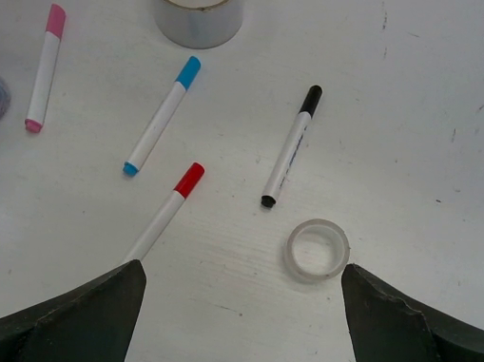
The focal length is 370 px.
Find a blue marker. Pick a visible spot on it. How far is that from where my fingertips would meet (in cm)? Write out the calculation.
Where the fingertips would meet: at (242, 273), depth ~ 14.9 cm
Blue marker: at (155, 128), depth ~ 31.6 cm
Ahead = object depth - fingertip depth = 31.6 - 14.9 = 16.7 cm
Right of the fingertips ~ -8.1 cm
Down from the fingertips ~ -10.5 cm
Total distance = sqrt(ahead**2 + right**2 + down**2) = sqrt(16.7**2 + (-8.1)**2 + (-10.5)**2) = 21.3 cm
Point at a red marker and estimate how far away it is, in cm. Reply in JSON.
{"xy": [184, 187], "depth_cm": 30.7}
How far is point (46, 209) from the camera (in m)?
0.302
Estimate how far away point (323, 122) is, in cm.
33.9
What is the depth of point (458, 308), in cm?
31.1
